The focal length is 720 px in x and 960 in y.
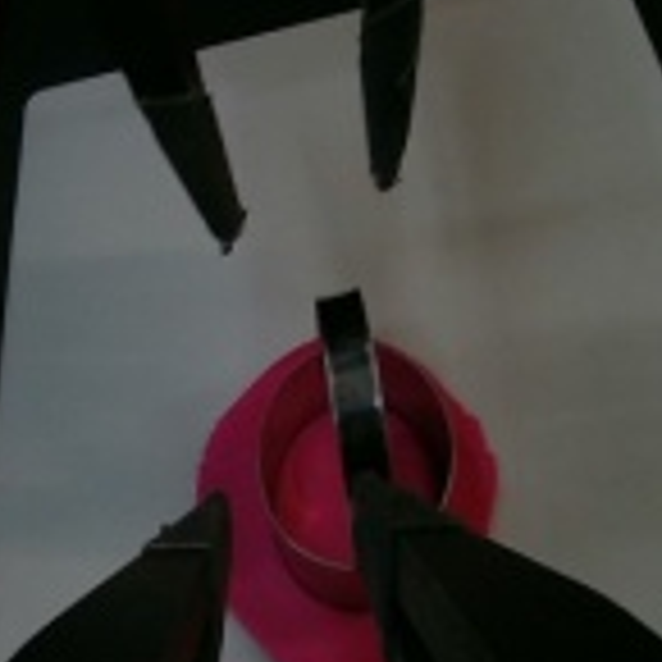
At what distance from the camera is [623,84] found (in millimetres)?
294

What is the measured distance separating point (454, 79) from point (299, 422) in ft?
0.464

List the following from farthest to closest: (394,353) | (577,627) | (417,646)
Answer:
(394,353), (417,646), (577,627)

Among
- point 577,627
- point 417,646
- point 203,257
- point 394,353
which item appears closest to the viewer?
point 577,627

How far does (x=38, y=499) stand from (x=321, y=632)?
10.8 cm

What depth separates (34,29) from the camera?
1.153 ft

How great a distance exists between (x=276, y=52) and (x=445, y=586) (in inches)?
10.18

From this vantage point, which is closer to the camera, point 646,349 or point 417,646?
point 417,646

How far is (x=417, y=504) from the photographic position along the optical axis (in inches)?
5.03

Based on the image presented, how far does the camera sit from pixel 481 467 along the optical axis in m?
0.220

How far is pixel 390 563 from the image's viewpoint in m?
0.119

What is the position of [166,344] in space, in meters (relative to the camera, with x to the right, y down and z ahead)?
(-0.061, 0.004, 0.262)

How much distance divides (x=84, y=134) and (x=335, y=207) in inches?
4.71

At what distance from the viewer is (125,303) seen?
10.69 inches

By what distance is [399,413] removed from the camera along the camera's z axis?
22.3 cm

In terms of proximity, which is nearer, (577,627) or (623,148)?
(577,627)

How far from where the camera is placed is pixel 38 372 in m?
0.262

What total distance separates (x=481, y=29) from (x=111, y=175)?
16.4 centimetres

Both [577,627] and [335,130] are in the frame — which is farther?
[335,130]

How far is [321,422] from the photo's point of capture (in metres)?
0.224

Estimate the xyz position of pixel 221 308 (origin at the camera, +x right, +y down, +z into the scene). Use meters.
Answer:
(-0.041, -0.006, 0.267)

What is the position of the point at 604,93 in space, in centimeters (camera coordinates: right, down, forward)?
(10.6, -6.9, 29.4)

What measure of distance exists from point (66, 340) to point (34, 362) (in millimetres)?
14
